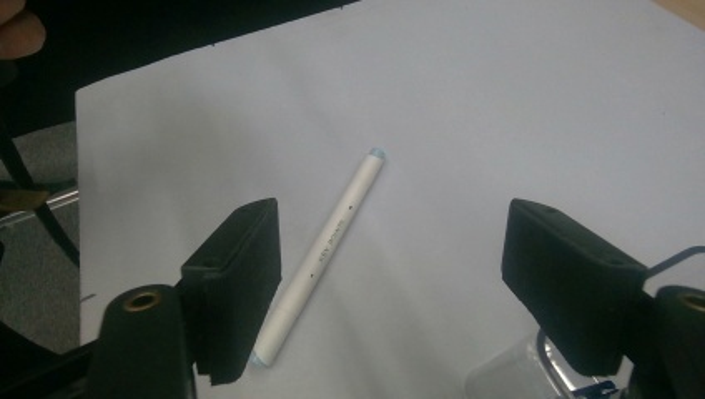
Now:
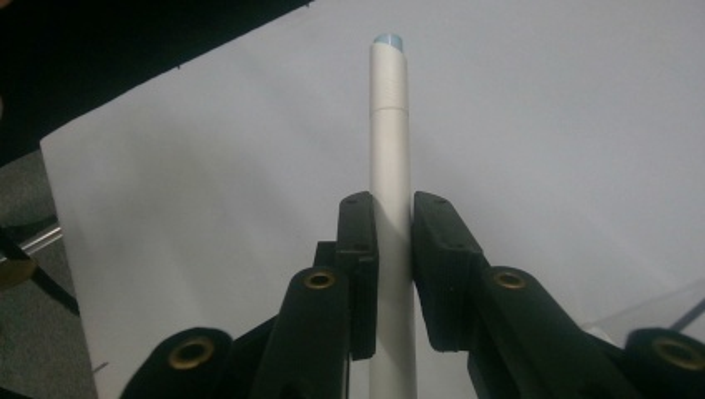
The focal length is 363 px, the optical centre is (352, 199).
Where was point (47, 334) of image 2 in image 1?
[45, 291]
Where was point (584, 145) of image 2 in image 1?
[578, 167]
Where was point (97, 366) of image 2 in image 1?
[85, 296]
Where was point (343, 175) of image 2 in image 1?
[344, 160]
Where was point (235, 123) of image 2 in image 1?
[253, 101]
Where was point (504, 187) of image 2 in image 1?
[494, 193]
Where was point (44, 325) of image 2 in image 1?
[44, 280]
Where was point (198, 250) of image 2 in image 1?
[197, 207]
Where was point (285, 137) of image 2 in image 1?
[296, 119]
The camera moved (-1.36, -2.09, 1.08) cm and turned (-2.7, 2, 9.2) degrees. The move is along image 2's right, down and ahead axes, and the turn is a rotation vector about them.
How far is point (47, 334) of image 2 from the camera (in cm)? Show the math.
Same point in image 1: (45, 291)
Lens distortion: small
Without the rotation = (45, 291) rotated by (2.7, -2, -9.2) degrees = (45, 325)
Parallax in y = 325 − 334 = -9 px, too small to triangulate
Estimated depth ≈ 87.4 cm
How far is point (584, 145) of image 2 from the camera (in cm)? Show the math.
Same point in image 1: (578, 167)
Lens distortion: small
Without the rotation = (578, 167) rotated by (2.7, -2, -9.2) degrees = (553, 116)
Parallax in x = 553 − 584 = -31 px
Pixels from centre = 553 − 352 = 201 px
Depth = (focal length × move right − pixels from centre × move ahead) / parallax = (363 × (-1.36) − 201 × 1.08) / (-31) = (-493.68 − 217.08) / (-31) = -710.76 / (-31) = 22.9 cm
